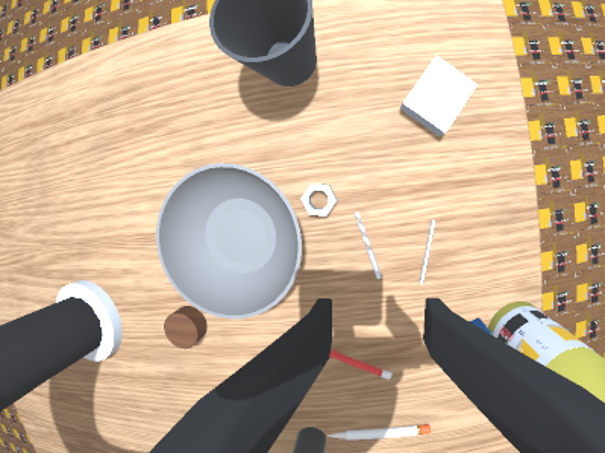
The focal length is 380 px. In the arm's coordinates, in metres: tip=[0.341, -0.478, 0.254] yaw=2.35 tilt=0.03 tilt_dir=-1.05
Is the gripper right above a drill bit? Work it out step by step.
Drill bit: at (369, 249)
Going straight down, the gripper lands at: (371, 247)
Error right in the picture ≈ -0.002 m
Error up in the picture ≈ -0.001 m
Picture right, in the arm's axes = (cos(yaw), sin(yaw)) = (cos(2.35), sin(2.35)) = (-0.703, 0.711)
Picture up, in the arm's axes = (-sin(yaw), cos(yaw)) = (-0.711, -0.703)
Move = error right × picture right + error up × picture up = -0.002 × (-0.703, 0.711) + (-0.001) × (-0.711, -0.703) = (0.002, -0.001) m
New position = tip + move = (0.341, -0.478) + (0.002, -0.001) = (0.343, -0.479) m
Distance to move = √(0.002² + (-0.001)²) = 0.002 m
Lined up (within 0.02 m)? 0.002 < 0.02, so yes
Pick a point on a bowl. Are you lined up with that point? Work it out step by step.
Bowl: at (229, 241)
Going straight down, the gripper lands at: (371, 247)
Error right in the picture ≈ -0.125 m
Error up in the picture ≈ 0.003 m
Picture right, in the arm's axes = (cos(yaw), sin(yaw)) = (cos(2.35), sin(2.35)) = (-0.703, 0.711)
Picture up, in the arm's axes = (-sin(yaw), cos(yaw)) = (-0.711, -0.703)
Move = error right × picture right + error up × picture up = -0.125 × (-0.703, 0.711) + 0.003 × (-0.711, -0.703) = (0.086, -0.091) m
New position = tip + move = (0.341, -0.478) + (0.086, -0.091) = (0.427, -0.569) m
Distance to move = √(0.086² + (-0.091)²) = 0.125 m
Lined up (within 0.02 m)? 0.125 ≥ 0.02, so no
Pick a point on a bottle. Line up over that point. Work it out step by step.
Bottle: at (558, 352)
Going straight down, the gripper lands at: (371, 247)
Error right in the picture ≈ 0.127 m
Error up in the picture ≈ -0.055 m
Picture right, in the arm's axes = (cos(yaw), sin(yaw)) = (cos(2.35), sin(2.35)) = (-0.703, 0.711)
Picture up, in the arm's axes = (-sin(yaw), cos(yaw)) = (-0.711, -0.703)
Move = error right × picture right + error up × picture up = 0.127 × (-0.703, 0.711) + (-0.055) × (-0.711, -0.703) = (-0.050, 0.129) m
New position = tip + move = (0.341, -0.478) + (-0.050, 0.129) = (0.291, -0.349) m
Distance to move = √((-0.050)² + 0.129²) = 0.138 m
Already lined up (within 0.02 m)? 0.138 ≥ 0.02, so no
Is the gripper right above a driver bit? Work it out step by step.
Driver bit: at (428, 250)
Going straight down, the gripper lands at: (371, 247)
Error right in the picture ≈ 0.049 m
Error up in the picture ≈ -0.002 m
Picture right, in the arm's axes = (cos(yaw), sin(yaw)) = (cos(2.35), sin(2.35)) = (-0.703, 0.711)
Picture up, in the arm's axes = (-sin(yaw), cos(yaw)) = (-0.711, -0.703)
Move = error right × picture right + error up × picture up = 0.049 × (-0.703, 0.711) + (-0.002) × (-0.711, -0.703) = (-0.033, 0.036) m
New position = tip + move = (0.341, -0.478) + (-0.033, 0.036) = (0.308, -0.442) m
Distance to move = √((-0.033)² + 0.036²) = 0.049 m
Lined up (within 0.02 m)? 0.049 ≥ 0.02, so no
